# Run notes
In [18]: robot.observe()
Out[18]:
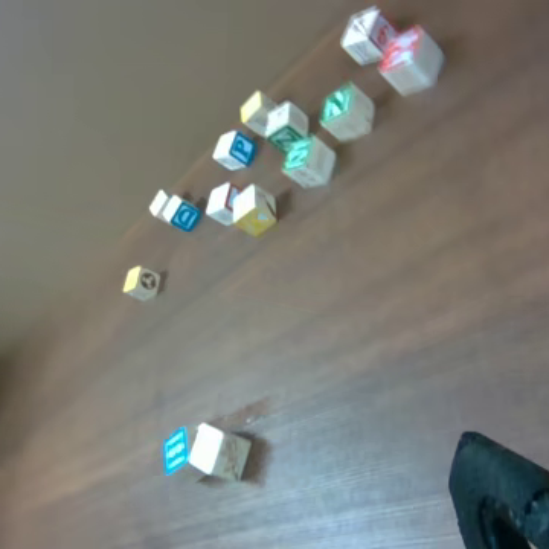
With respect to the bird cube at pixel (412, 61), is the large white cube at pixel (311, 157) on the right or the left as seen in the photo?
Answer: left
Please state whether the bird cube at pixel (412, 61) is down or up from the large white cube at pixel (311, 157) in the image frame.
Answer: up
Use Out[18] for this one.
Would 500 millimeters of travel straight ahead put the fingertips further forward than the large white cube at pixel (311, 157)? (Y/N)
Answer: Y
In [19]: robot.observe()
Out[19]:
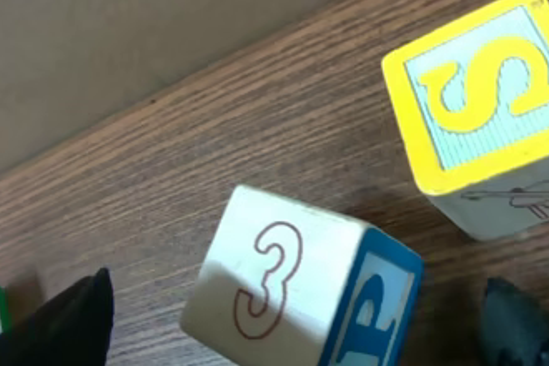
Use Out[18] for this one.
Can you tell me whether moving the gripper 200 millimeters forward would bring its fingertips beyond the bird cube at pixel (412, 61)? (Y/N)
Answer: N
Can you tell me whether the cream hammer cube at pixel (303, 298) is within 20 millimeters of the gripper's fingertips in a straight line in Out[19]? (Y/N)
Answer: Y
